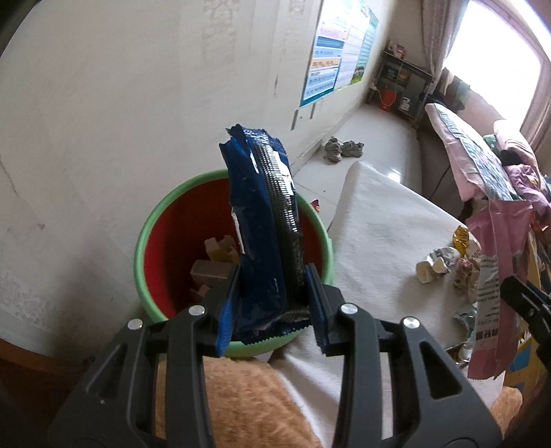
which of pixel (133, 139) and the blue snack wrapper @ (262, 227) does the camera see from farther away pixel (133, 139)
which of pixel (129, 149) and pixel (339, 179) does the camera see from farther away pixel (339, 179)
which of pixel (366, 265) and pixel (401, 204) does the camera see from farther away pixel (401, 204)
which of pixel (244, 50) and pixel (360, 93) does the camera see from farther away pixel (360, 93)
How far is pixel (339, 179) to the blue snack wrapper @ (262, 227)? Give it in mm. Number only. 1077
